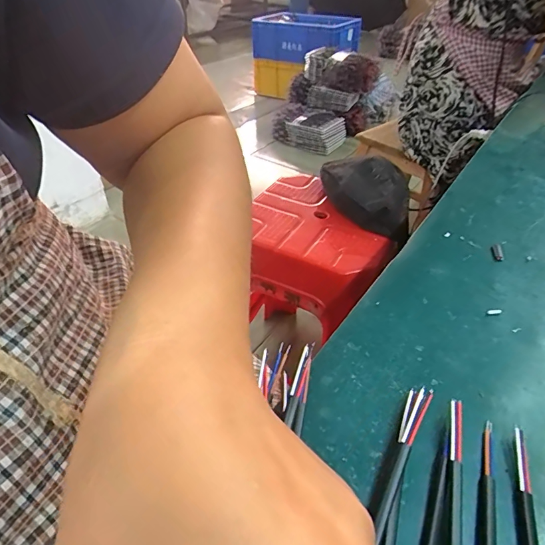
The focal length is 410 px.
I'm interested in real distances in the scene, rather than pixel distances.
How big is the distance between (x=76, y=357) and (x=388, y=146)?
3.439 feet

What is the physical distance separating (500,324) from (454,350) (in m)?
0.042

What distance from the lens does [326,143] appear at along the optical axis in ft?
6.860

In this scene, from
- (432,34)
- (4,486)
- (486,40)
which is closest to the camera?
(4,486)

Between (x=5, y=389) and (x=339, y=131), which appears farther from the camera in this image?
(x=339, y=131)

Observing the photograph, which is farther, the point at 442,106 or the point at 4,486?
the point at 442,106

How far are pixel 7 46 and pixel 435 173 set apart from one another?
1053 millimetres

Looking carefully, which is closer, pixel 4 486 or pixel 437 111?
pixel 4 486

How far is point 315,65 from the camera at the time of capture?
2.121 m

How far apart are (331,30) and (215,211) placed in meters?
2.546

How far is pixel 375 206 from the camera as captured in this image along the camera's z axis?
28.06 inches

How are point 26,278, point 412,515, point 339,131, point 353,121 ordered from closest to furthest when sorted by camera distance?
1. point 412,515
2. point 26,278
3. point 339,131
4. point 353,121

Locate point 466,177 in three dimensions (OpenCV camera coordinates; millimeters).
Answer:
(188, -92, 400)

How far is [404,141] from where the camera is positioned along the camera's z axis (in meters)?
1.062

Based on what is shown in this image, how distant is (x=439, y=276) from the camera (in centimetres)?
29.0

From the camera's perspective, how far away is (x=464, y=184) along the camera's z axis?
38.8 cm

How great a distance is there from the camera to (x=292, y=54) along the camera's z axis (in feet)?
7.967

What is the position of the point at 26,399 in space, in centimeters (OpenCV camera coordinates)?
(-12.2, 6.3, 20.4)

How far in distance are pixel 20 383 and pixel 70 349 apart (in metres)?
0.044

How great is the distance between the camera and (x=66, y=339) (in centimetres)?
24.8

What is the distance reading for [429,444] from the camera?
0.631 feet

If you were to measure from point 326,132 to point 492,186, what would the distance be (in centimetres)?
180.9

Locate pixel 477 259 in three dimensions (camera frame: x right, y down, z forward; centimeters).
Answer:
(15.2, -1.0, 30.5)
